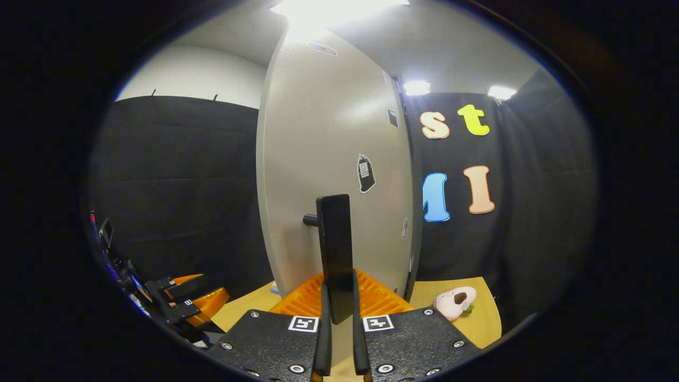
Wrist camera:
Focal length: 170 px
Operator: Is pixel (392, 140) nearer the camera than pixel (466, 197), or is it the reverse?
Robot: Pixel (392, 140).
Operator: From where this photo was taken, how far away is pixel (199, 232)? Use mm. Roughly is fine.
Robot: Approximately 714 millimetres.
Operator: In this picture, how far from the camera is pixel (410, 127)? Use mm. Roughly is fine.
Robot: Approximately 362 millimetres.
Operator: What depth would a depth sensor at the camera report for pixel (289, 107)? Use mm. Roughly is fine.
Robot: Approximately 129 millimetres.
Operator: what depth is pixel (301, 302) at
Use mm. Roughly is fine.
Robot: Approximately 90 millimetres.
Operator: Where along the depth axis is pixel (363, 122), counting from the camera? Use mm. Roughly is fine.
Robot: Approximately 221 millimetres.
